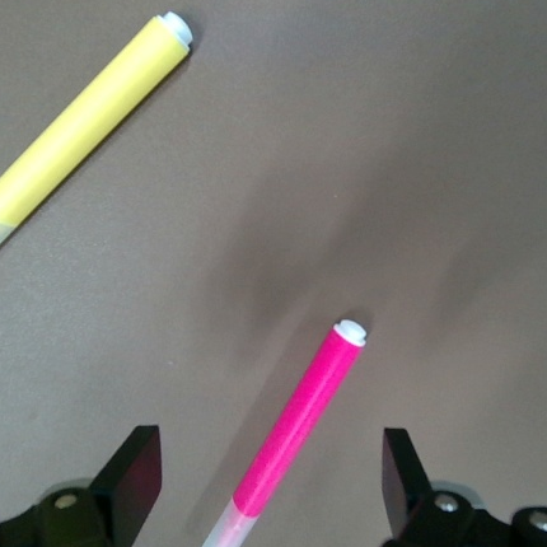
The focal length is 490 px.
If the magenta pen at (344,344) had been mistakenly moved to exactly where the yellow pen at (159,46) is, which way would it need to go back in the image, left or right?
Right
After rotating this photo by 360 degrees, is the magenta pen at (344,344) to the left or right of the yellow pen at (159,46)?
Right
